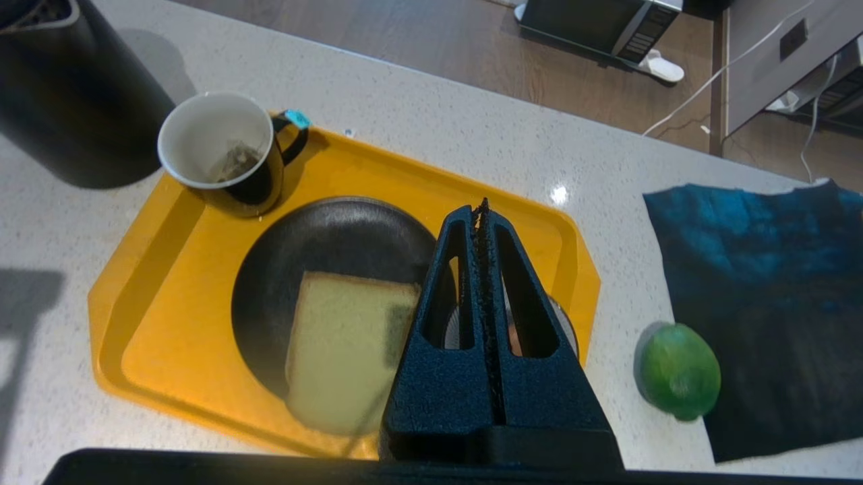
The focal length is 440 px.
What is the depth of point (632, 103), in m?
1.39
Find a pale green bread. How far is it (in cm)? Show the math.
Pixel: (354, 310)
Edges: (328, 432), (362, 278)
Span in pixels = sqrt((362 - 328)^2 + (432 - 278)^2) = 158 px
Real span ≈ 12.2 cm
Depth = focal length * real span / span in pixels = 440 * 12.2 / 158 = 34.0 cm
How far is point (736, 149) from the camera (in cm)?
130.7
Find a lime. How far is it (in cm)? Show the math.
Pixel: (678, 374)
Edges: (658, 407), (702, 338)
Span in pixels = sqrt((702 - 658)^2 + (407 - 338)^2) = 82 px
Real span ≈ 6.9 cm
Depth = focal length * real span / span in pixels = 440 * 6.9 / 82 = 37.0 cm
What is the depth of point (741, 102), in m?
1.30
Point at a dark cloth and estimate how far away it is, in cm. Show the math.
Pixel: (762, 251)
Edges: (752, 194), (802, 447)
Span in pixels = sqrt((802 - 752)^2 + (447 - 194)^2) = 258 px
Real span ≈ 24.6 cm
Depth = focal length * real span / span in pixels = 440 * 24.6 / 258 = 42.0 cm
